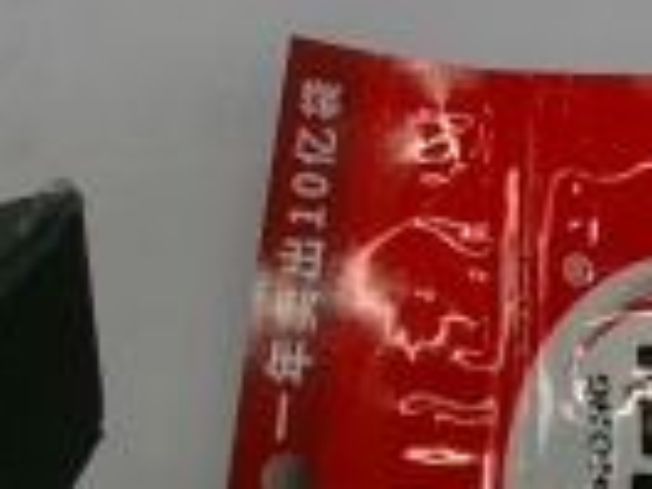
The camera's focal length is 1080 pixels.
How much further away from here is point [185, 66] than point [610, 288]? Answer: 1.9 inches
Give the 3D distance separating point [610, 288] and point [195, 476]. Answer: 3.0 inches
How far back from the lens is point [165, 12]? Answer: 9.3 inches
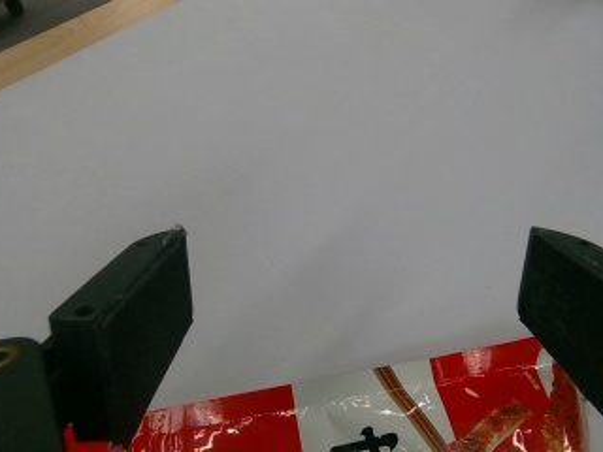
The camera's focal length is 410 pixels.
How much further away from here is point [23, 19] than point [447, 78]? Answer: 46.5 inches
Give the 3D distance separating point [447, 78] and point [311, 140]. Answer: 4.4 inches
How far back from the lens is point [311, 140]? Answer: 10.1 inches
